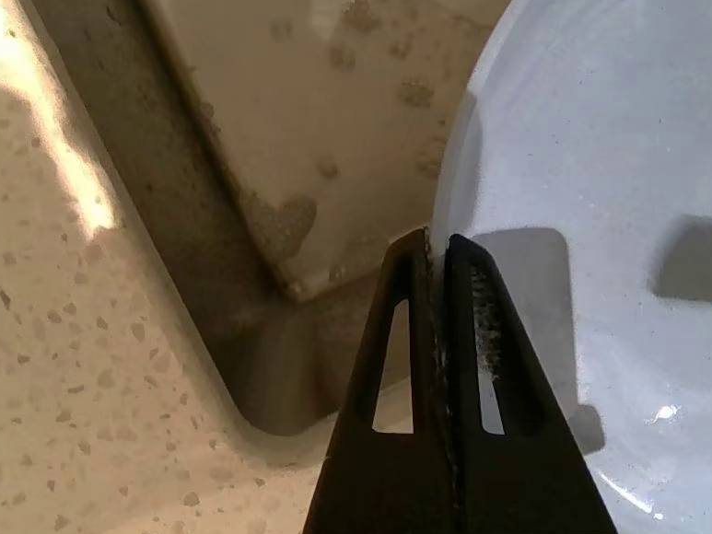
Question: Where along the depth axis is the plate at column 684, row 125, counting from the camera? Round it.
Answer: 5 inches.

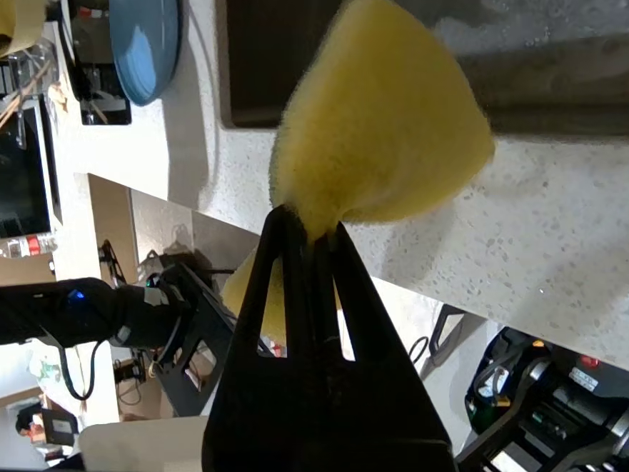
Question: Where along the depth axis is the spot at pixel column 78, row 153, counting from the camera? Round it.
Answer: 39 inches.

